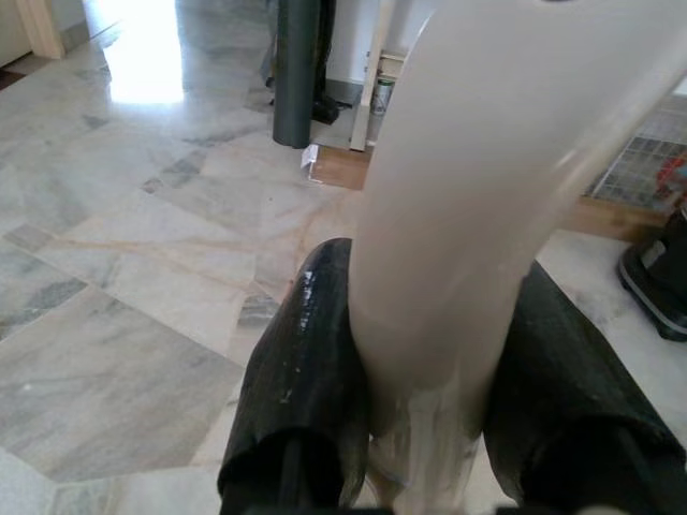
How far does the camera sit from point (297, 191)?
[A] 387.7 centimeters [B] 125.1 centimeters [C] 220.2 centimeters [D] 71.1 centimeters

[B]

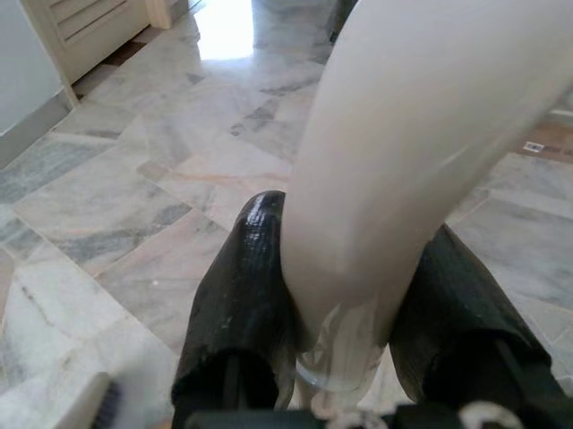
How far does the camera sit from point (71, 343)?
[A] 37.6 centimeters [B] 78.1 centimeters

[B]

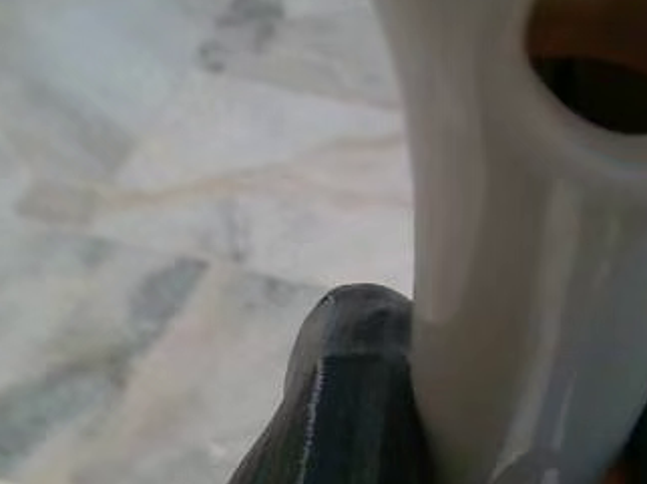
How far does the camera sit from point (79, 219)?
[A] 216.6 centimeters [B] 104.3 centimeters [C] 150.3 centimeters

[B]

